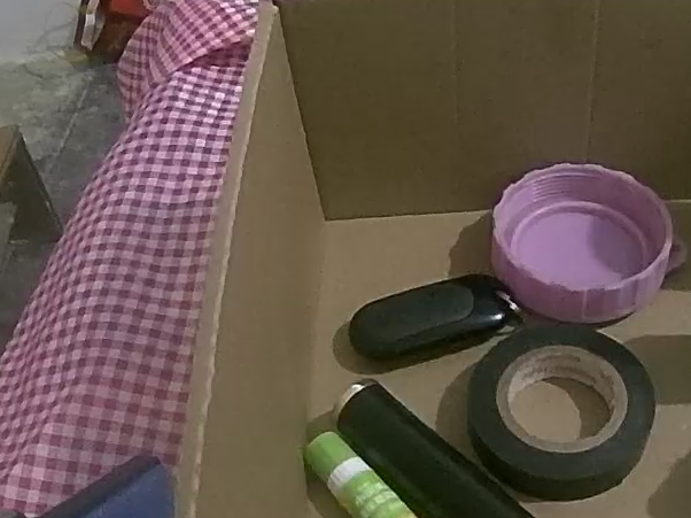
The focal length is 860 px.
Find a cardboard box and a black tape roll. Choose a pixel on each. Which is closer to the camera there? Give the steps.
Cardboard box: pixel (394, 110), depth ≈ 34.8 cm
Black tape roll: pixel (541, 468), depth ≈ 28.2 cm
Compare the depths: 28.2 < 34.8
Closer to the camera: black tape roll
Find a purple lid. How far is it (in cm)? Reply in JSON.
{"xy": [585, 245], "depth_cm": 36.6}
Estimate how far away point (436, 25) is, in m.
0.323
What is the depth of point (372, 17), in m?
0.318
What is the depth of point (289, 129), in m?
0.320
